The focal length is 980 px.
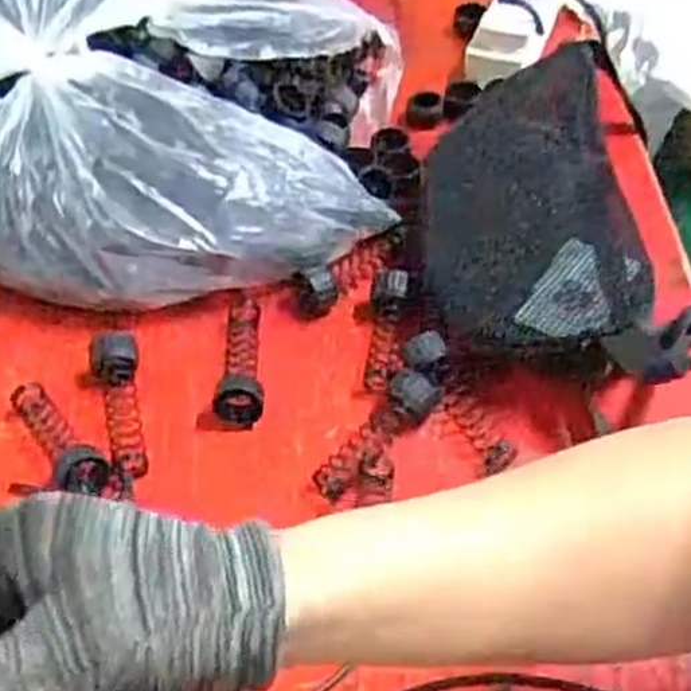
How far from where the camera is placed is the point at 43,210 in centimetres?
64.6

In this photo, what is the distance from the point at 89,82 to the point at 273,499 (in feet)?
1.006

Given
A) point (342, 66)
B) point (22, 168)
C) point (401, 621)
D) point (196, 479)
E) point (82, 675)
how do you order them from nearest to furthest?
point (82, 675) → point (401, 621) → point (196, 479) → point (22, 168) → point (342, 66)

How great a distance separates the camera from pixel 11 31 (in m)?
0.712

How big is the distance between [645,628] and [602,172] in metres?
0.410

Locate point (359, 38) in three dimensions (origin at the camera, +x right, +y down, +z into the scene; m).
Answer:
(0.012, -0.248, 0.800)

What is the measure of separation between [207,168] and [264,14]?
184 millimetres

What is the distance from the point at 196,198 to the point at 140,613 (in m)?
0.401

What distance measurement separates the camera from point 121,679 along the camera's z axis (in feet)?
0.904

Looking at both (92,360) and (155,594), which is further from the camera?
(92,360)

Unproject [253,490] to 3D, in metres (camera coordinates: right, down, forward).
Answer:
(-0.055, 0.087, 0.588)

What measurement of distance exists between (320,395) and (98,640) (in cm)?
35.6

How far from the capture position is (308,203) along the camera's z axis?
0.668 metres

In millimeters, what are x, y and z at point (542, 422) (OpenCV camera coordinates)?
(120, 47, 594)

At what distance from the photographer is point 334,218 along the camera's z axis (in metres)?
0.674

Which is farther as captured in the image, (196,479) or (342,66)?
(342,66)

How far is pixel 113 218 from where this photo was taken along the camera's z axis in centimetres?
63.3

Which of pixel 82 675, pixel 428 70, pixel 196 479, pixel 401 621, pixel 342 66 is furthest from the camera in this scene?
pixel 428 70

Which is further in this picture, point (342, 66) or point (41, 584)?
point (342, 66)

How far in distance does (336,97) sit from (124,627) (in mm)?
595

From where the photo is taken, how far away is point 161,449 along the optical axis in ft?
1.986

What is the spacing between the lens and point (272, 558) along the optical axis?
307mm

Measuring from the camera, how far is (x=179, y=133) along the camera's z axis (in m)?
0.647
